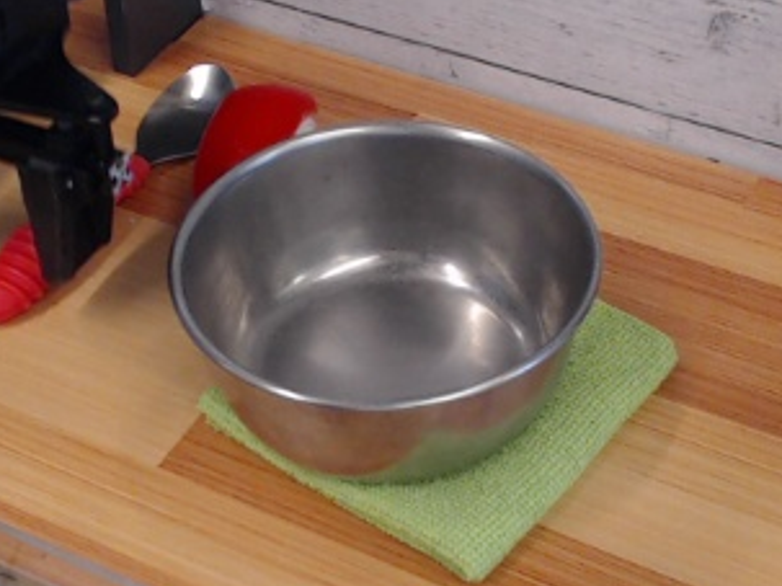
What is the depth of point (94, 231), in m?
0.49
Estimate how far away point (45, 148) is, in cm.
45.3
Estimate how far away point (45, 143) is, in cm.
45.4
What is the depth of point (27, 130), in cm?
46.5
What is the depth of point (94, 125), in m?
0.45
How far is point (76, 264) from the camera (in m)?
0.48
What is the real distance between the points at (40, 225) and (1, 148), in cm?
2.6
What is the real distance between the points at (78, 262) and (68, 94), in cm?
5.6
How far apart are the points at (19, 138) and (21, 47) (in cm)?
2.6
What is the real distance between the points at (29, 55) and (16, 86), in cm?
1.6
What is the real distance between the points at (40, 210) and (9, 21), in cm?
5.5
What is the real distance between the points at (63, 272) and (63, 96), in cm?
5.9
